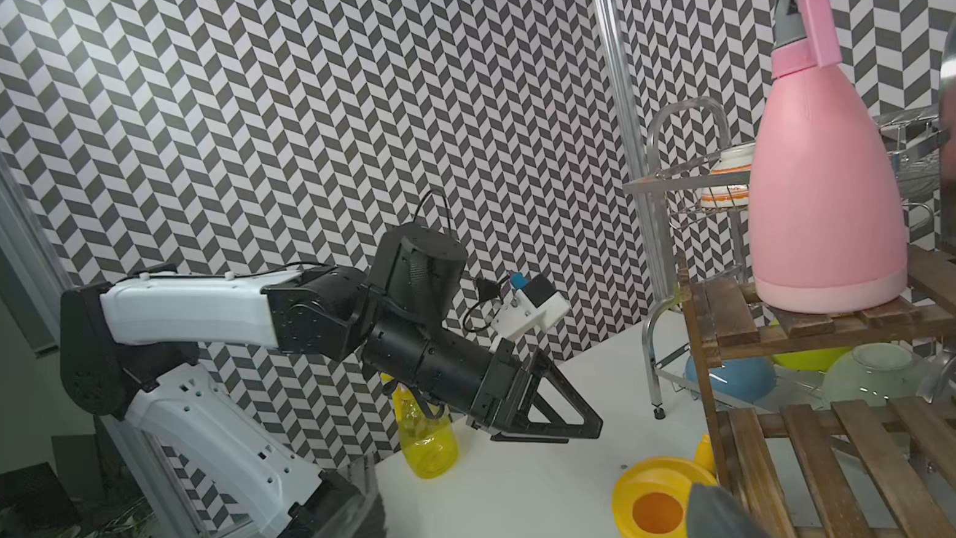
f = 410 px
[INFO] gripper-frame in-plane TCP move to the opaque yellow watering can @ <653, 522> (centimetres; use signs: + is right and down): +12.6, +24.5
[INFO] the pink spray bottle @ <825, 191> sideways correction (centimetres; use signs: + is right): +17.9
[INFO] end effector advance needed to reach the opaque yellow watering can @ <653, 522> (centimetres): 16.1
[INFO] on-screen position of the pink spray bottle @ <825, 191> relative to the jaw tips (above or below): above
